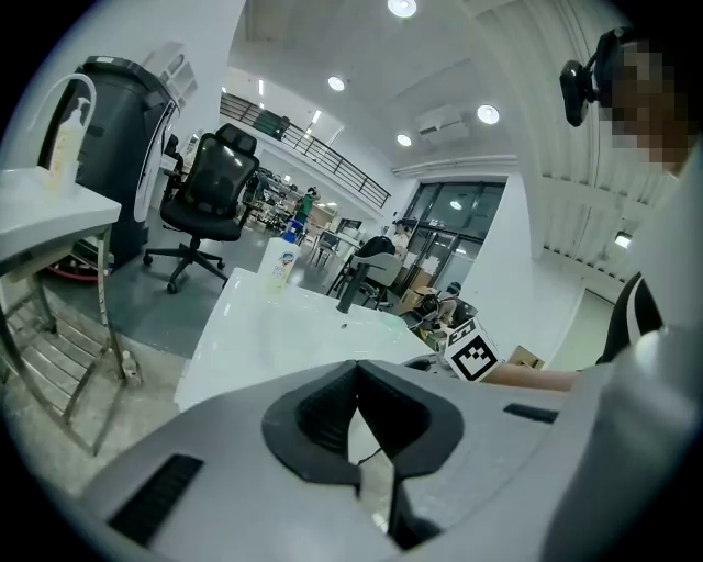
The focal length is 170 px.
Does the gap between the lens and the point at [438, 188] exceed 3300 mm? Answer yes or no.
Yes
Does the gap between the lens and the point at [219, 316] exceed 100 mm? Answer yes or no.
Yes
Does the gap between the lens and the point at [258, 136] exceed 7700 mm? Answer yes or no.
No
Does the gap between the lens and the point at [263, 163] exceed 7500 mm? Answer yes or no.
No
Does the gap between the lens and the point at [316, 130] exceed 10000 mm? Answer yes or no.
No
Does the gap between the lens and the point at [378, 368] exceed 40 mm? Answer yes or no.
Yes
